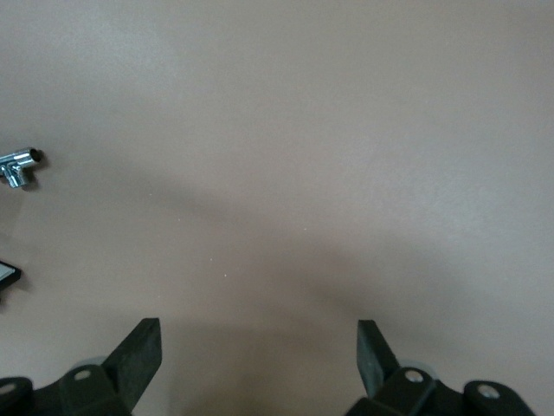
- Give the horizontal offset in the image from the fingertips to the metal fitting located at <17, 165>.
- 271 mm to the left
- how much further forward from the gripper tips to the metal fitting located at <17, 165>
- About 201 mm
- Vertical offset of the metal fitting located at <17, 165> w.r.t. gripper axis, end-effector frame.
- 95 mm up
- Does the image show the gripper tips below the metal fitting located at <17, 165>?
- Yes
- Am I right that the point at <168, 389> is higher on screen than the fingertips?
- No
